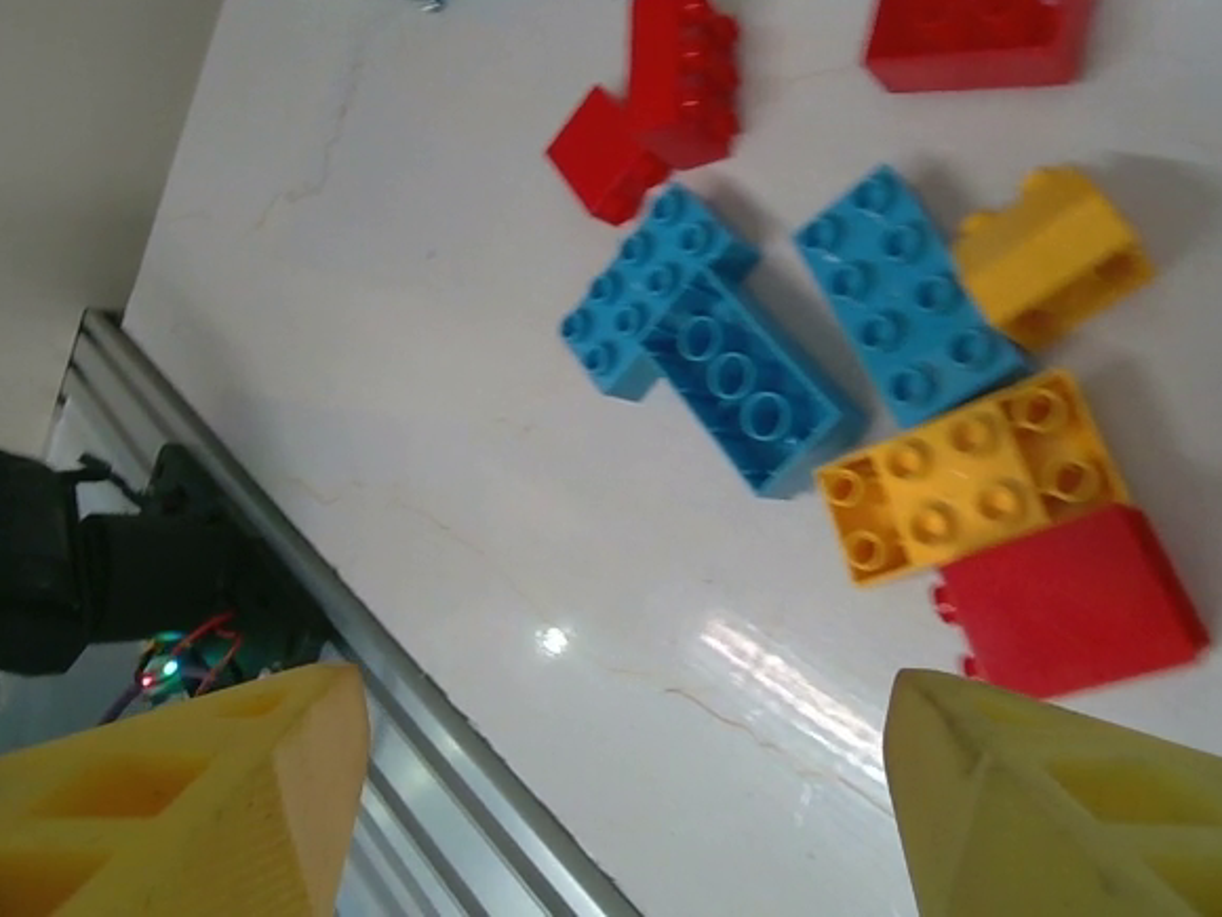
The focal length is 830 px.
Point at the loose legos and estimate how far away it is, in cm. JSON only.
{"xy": [873, 327], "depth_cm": 20.6}
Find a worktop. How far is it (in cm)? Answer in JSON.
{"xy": [369, 327], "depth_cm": 38.4}
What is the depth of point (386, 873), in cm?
32.7
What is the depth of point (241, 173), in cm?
49.3
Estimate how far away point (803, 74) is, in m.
0.252
